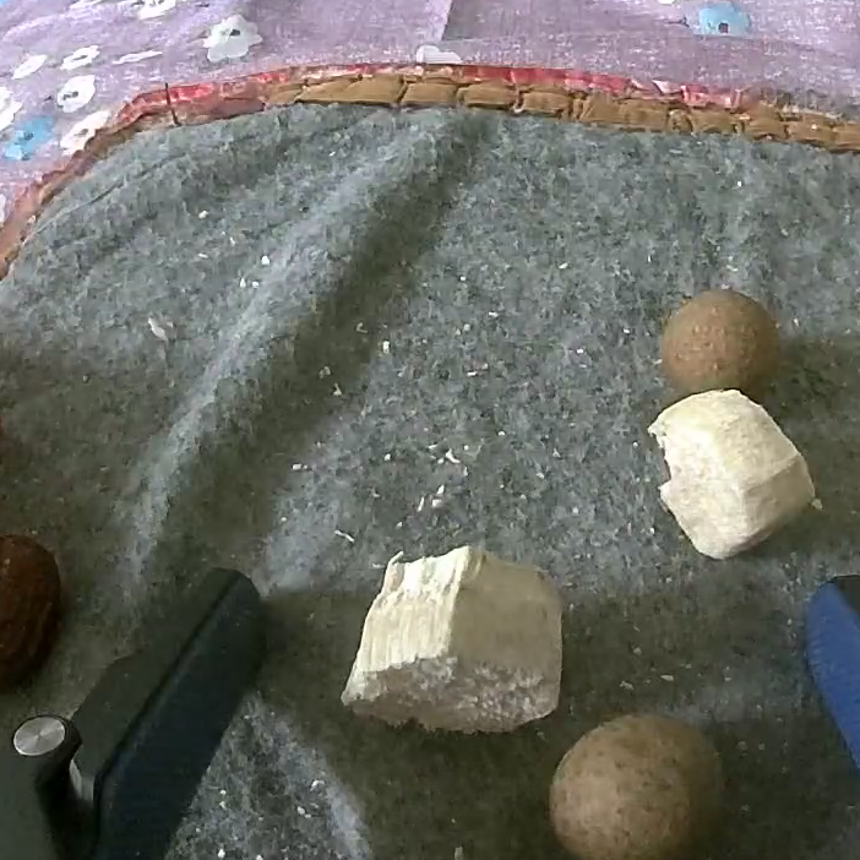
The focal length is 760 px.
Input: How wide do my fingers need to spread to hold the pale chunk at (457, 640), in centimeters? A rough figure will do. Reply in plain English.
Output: The estimated width of the pale chunk at (457, 640) is 3 centimeters.
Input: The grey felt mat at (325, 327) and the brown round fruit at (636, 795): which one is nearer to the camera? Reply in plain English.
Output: Between the grey felt mat at (325, 327) and the brown round fruit at (636, 795), the one that comes first in depth is the brown round fruit.
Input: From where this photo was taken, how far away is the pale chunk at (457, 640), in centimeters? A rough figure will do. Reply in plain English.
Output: From where the picture was taken, the pale chunk at (457, 640) is about 9 centimeters away.
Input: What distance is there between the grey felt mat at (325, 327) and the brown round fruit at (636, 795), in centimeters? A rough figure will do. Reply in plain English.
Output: The Euclidean distance from the grey felt mat at (325, 327) to the brown round fruit at (636, 795) measures 10 centimeters.
